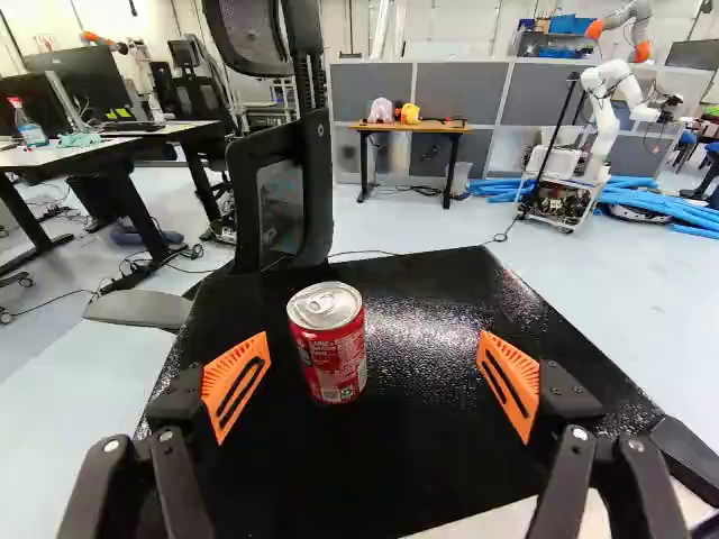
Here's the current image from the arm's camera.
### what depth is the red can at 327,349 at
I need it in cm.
about 19.4cm

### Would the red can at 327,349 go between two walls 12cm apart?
yes

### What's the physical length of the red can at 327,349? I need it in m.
about 0.109m

